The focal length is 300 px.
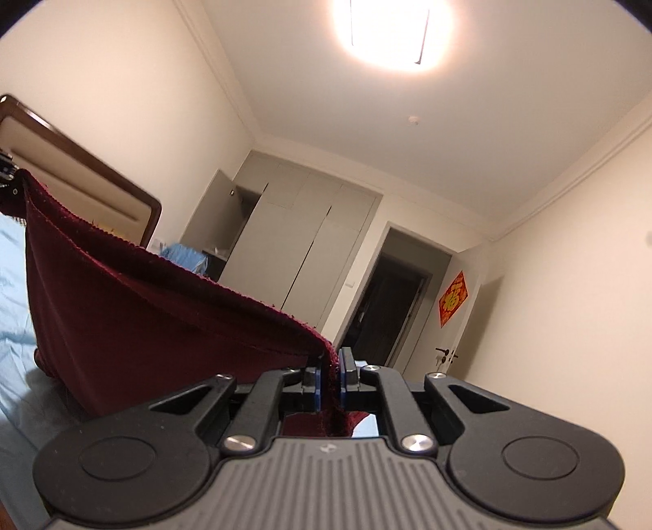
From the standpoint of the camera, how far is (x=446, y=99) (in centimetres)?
181.7

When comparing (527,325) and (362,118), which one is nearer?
(527,325)

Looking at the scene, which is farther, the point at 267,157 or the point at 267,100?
the point at 267,157

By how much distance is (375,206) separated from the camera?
3.285m

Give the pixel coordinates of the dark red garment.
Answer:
[135, 322]

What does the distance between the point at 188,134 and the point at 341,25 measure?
1.727 metres

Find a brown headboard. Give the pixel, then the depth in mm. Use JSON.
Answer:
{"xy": [94, 163], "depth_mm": 1431}

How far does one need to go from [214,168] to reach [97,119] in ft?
5.426

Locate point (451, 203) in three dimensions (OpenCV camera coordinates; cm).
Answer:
(139.6, -89.4, 319.5)

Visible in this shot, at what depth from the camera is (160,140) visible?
212.7cm

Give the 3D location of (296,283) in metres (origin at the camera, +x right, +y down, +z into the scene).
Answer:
(-0.351, 0.030, 3.180)

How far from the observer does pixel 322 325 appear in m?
3.114

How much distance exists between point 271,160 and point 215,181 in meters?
0.751

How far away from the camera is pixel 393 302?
4.594 m

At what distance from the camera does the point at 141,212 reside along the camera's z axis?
81.61 inches

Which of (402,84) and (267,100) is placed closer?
(402,84)

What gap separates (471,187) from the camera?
106.77 inches

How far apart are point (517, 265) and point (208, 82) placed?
335.7 centimetres

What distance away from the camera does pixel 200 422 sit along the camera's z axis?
0.061 meters
